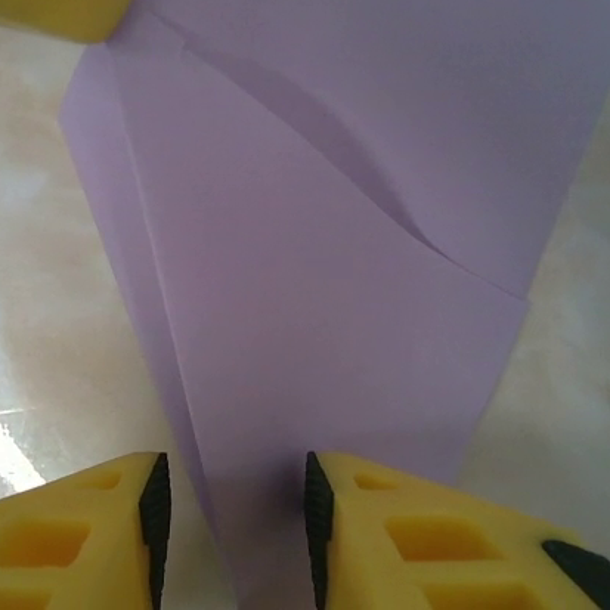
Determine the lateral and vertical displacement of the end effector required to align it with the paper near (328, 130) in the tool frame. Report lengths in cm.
Move the gripper 2 centimeters right and 5 centimeters up.
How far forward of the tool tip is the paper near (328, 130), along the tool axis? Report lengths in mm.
Looks like 45 millimeters.
